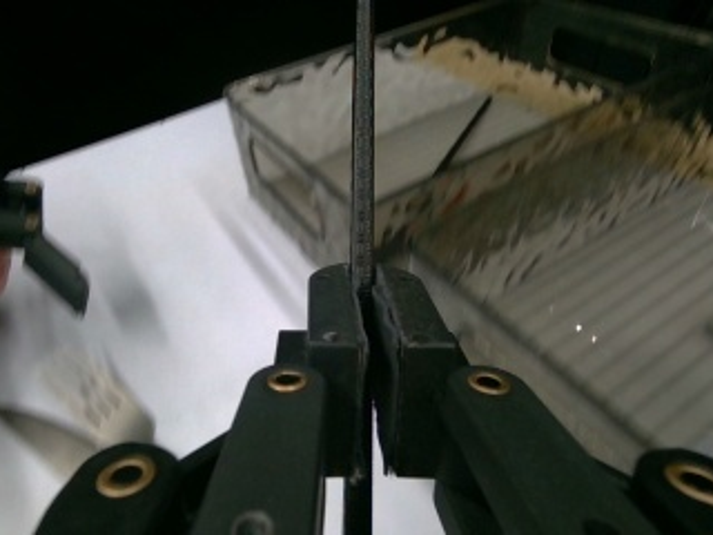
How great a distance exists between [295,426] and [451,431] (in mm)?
23

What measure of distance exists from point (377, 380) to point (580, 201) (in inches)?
8.40

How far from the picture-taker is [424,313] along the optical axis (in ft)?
0.271

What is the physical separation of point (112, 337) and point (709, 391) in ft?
0.949

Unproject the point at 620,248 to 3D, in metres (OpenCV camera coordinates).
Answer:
(0.148, -0.011, 0.288)

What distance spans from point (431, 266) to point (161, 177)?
272 mm

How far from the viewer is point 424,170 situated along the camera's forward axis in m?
0.351

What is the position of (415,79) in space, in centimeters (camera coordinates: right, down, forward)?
(4.5, -14.6, 38.0)

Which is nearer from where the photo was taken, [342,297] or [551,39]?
[342,297]

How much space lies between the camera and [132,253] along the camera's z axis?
1.008 feet

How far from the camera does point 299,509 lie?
46 millimetres

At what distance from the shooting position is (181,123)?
42.8 cm

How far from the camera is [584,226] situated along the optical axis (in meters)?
0.279

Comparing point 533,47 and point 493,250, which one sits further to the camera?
point 533,47

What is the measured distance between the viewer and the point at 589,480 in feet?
0.173

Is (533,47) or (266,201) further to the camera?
(533,47)

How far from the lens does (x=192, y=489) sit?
59mm

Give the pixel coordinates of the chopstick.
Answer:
(364, 134)
